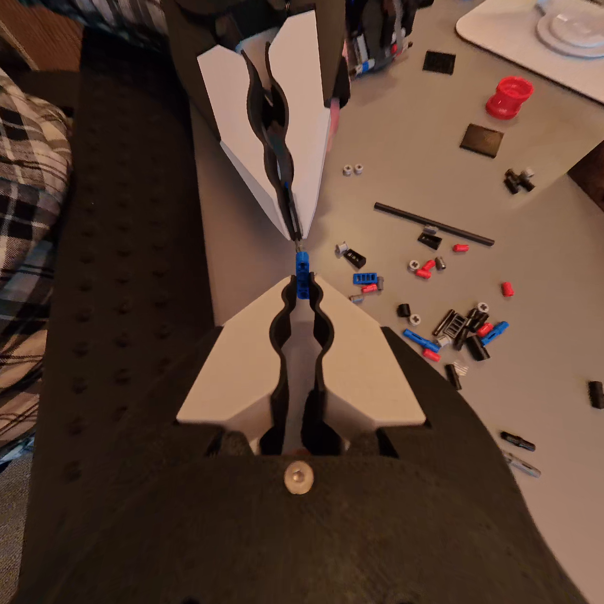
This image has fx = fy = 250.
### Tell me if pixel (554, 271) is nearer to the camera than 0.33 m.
Yes.

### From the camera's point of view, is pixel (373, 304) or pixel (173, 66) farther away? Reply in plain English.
For pixel (173, 66) versus pixel (373, 304), the deeper object is pixel (173, 66).

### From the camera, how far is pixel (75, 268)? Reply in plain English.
Measured from the camera, pixel (75, 268) is 0.171 m away.

